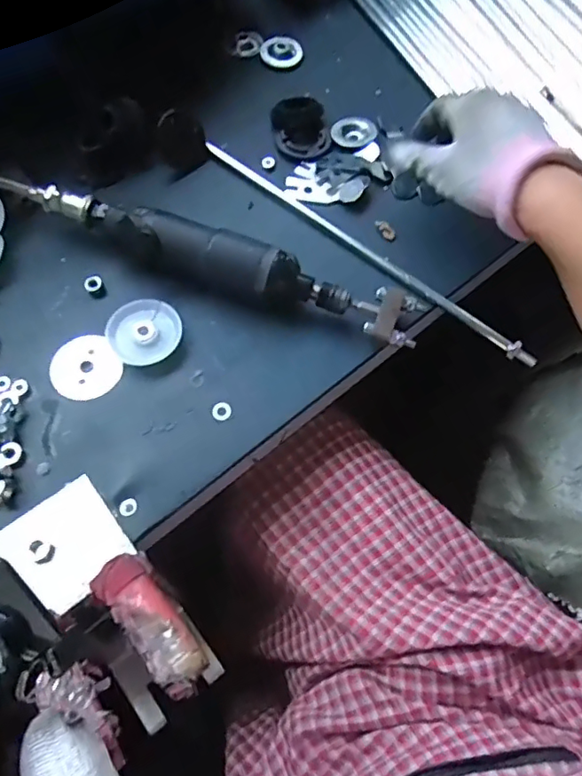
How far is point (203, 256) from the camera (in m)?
0.359
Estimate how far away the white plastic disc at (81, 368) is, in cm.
36.2
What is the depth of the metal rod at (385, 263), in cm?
41.6
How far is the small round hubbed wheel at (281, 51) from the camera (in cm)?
51.5
